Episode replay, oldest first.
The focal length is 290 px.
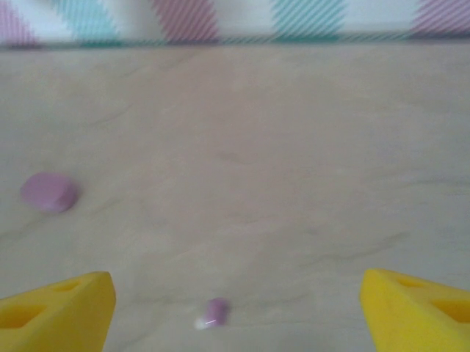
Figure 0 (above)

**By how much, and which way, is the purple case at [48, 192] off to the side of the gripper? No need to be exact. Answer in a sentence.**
Compared with the fingertips, the purple case at [48, 192] sits off to the side by 8 inches left.

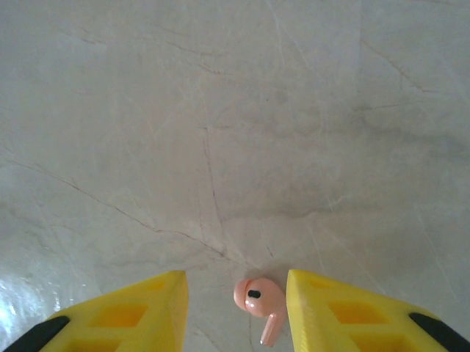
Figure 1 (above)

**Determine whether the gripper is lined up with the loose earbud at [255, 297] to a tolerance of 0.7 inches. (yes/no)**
No

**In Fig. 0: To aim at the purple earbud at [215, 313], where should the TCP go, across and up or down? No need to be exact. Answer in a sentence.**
To line the gripper up with the purple earbud at [215, 313], it should move 1 inch left and 5 inches down.

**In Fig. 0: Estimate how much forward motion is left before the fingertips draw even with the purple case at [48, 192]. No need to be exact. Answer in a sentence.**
Counting only the direction the gripper points, the purple case at [48, 192] is ahead of the jaw tips by 8 inches.

